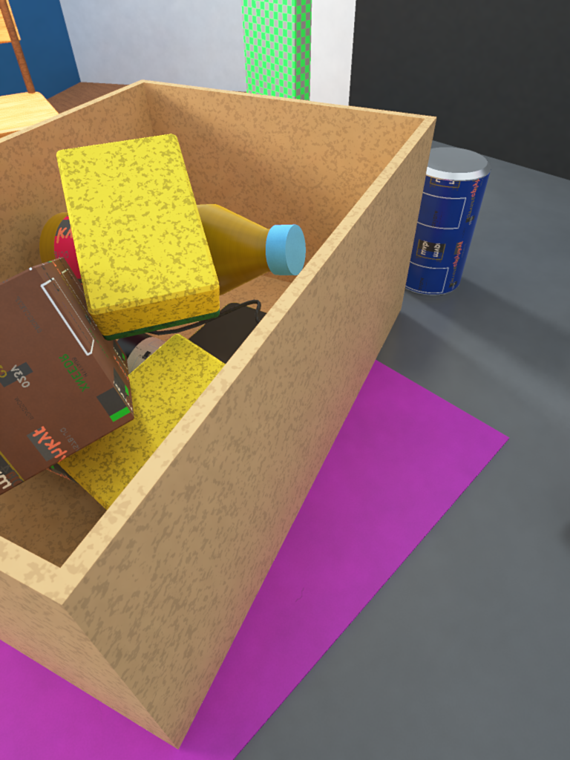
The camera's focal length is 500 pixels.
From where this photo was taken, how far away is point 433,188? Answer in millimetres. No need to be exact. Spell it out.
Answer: four hundred twenty-four millimetres
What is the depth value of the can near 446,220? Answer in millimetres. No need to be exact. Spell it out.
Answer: four hundred thirty-eight millimetres
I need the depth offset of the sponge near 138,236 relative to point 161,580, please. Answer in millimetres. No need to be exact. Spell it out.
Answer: eighty-eight millimetres
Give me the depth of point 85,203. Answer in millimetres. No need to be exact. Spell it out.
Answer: two hundred fifty-four millimetres
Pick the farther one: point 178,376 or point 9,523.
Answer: point 9,523
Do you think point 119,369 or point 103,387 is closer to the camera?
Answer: point 103,387
